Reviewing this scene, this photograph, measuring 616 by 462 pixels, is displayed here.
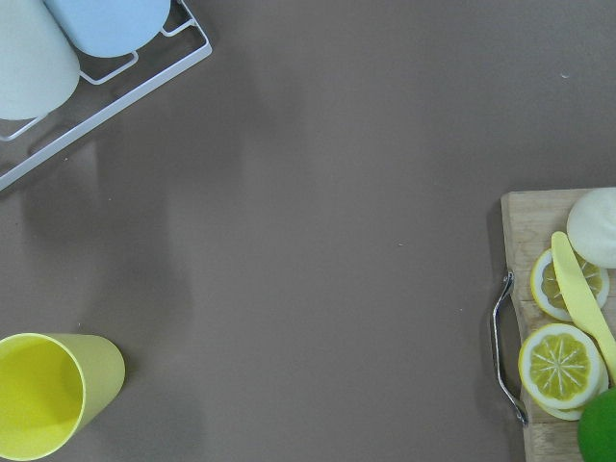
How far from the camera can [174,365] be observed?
0.35 metres

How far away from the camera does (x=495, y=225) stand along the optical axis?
0.36 m

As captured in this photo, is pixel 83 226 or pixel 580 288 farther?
pixel 83 226

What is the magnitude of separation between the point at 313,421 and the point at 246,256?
0.452 ft

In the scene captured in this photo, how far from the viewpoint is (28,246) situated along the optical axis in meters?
0.37

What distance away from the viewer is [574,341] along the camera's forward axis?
0.32 meters

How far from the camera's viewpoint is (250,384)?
0.35 meters

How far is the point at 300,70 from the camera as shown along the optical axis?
37.9 centimetres

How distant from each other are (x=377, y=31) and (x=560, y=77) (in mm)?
158

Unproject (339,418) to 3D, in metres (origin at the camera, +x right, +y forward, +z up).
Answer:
(0.024, 0.344, -0.142)

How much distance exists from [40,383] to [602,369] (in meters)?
0.40

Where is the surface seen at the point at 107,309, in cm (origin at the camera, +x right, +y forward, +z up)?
(-16.1, 35.9, -6.1)

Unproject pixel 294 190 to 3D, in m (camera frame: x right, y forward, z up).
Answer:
(-0.012, 0.367, 0.036)

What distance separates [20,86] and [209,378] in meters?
0.24

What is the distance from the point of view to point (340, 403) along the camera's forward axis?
0.35 metres

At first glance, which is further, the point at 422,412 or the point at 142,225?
the point at 142,225

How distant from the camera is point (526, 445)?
332mm

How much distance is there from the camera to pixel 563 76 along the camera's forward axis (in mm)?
374

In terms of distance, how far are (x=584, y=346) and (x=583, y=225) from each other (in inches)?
3.38

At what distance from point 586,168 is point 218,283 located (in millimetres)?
312

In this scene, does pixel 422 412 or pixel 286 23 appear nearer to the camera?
pixel 422 412
